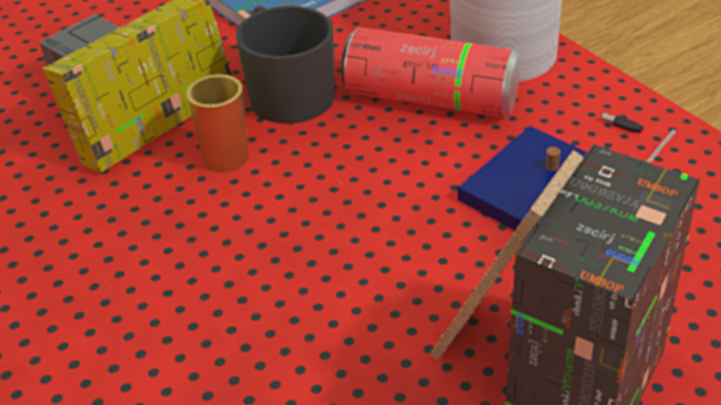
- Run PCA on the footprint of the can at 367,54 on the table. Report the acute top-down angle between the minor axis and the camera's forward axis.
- 19 deg
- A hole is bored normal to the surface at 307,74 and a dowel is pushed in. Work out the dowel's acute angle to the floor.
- 3 deg
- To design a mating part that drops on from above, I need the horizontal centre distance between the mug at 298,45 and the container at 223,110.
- 8.6 cm
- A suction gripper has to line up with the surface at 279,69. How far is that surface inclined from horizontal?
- 88 deg
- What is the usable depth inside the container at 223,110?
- 5.7 cm
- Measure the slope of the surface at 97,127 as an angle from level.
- 78 deg
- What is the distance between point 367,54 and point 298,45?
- 7.3 cm
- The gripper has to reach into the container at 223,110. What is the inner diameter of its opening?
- 3.4 cm
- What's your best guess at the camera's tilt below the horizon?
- 42 deg
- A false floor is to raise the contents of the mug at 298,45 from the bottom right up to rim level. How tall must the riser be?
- 6.0 cm
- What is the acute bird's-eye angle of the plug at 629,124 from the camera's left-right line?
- 35 deg
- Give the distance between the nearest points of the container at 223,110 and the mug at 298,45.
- 2.9 cm
